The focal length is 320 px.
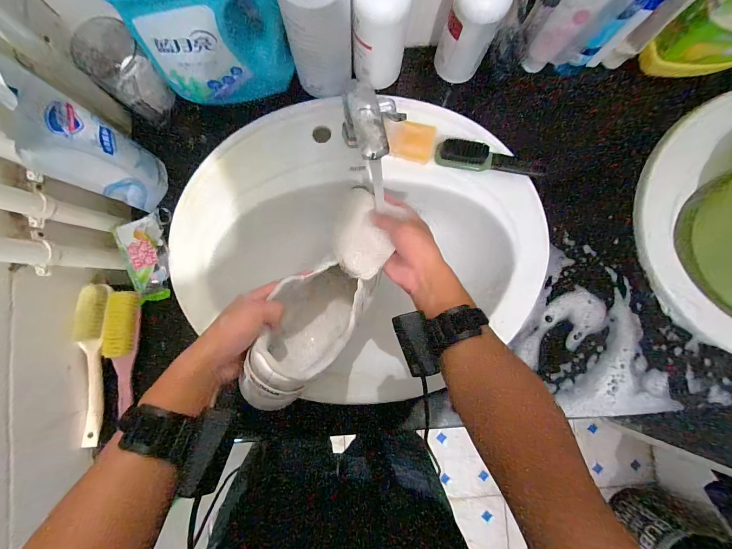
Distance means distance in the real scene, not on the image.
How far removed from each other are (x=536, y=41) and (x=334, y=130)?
12.45 inches

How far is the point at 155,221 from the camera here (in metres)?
0.458

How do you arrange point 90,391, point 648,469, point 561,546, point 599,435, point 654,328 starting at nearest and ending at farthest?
point 561,546 → point 90,391 → point 654,328 → point 648,469 → point 599,435

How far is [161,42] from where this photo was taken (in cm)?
36.7

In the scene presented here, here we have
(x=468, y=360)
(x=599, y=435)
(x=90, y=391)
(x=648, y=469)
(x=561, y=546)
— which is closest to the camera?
(x=561, y=546)

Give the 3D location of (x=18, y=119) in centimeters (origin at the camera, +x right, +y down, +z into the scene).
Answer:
(-32.7, -14.5, 30.1)

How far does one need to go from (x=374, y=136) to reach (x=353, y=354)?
1.052ft

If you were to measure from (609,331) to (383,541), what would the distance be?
435mm

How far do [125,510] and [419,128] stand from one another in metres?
0.519

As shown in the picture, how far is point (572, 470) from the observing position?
0.897 feet

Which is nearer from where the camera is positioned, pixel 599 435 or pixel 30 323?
pixel 30 323

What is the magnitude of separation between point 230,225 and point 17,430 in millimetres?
333

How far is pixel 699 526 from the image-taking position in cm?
98.4

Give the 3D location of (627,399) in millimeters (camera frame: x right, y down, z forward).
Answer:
(393, 189, 482)

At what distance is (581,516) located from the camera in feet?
0.839

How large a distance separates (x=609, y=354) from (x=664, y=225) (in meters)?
0.208

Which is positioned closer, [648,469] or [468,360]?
[468,360]

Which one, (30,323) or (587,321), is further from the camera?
(587,321)

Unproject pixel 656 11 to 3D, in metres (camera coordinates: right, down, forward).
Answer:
(0.373, -0.337, 0.411)

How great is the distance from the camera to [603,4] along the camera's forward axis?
39.2cm

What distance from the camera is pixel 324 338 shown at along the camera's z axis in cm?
43.1

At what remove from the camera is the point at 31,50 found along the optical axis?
14.18 inches

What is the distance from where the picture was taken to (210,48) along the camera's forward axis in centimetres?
38.3
